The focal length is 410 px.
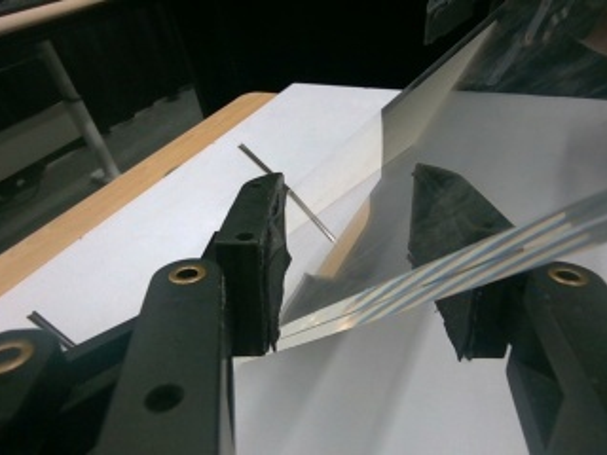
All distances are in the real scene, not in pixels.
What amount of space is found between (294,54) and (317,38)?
0.351 feet

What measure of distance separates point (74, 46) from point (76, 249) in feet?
7.08

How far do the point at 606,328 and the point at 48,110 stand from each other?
200.0cm

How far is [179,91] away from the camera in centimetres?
276.8

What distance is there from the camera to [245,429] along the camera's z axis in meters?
0.23

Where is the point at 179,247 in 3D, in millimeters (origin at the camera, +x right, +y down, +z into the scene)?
(-111, 18, 379)

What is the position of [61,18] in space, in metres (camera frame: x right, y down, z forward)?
(-0.649, -0.565, 1.142)

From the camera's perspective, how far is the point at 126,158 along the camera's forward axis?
2.17 meters

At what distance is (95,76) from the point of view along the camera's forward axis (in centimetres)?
225.1

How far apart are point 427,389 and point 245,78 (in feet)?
4.26

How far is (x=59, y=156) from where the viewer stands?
2.20m

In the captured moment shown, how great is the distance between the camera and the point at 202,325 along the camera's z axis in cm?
6.6

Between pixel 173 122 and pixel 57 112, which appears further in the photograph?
pixel 173 122

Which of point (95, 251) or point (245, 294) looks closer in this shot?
point (245, 294)

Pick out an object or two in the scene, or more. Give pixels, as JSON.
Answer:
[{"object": "plate", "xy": [533, 133]}]

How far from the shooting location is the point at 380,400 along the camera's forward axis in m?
0.23

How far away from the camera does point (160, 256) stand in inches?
14.64

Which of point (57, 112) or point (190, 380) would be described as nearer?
point (190, 380)
